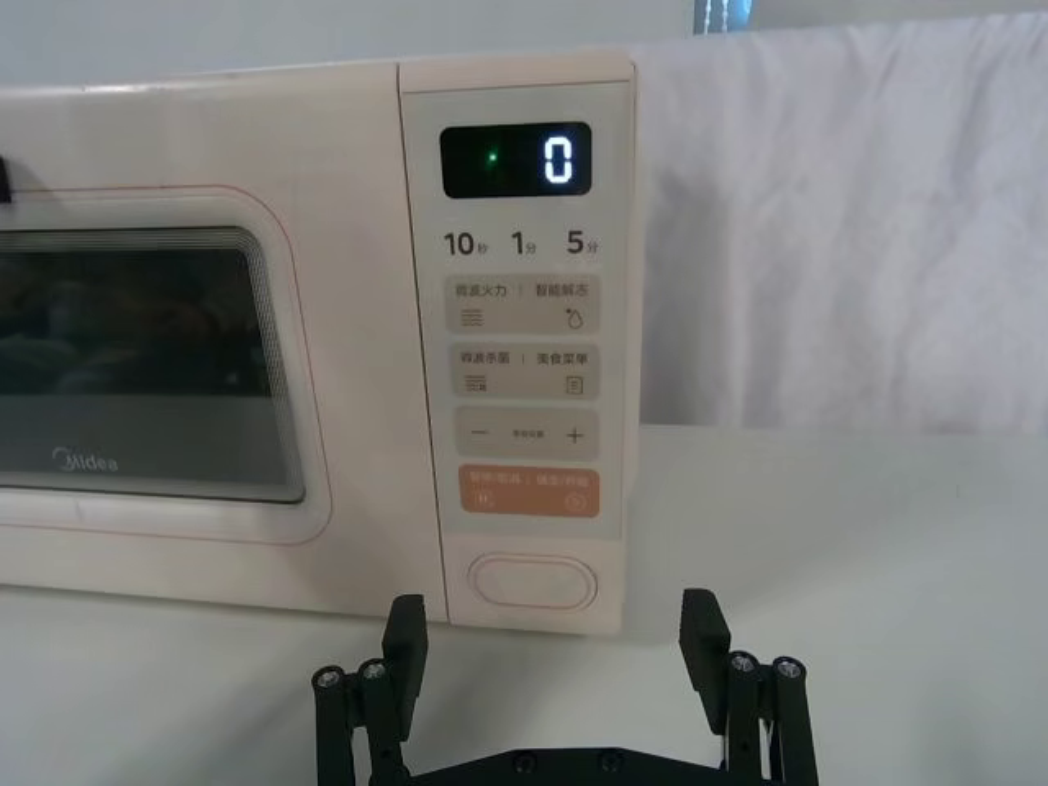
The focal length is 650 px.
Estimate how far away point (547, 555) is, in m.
0.28
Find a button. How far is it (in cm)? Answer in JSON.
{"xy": [533, 582], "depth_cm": 28.9}
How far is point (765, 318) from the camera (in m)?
0.59
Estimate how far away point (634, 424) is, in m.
0.27
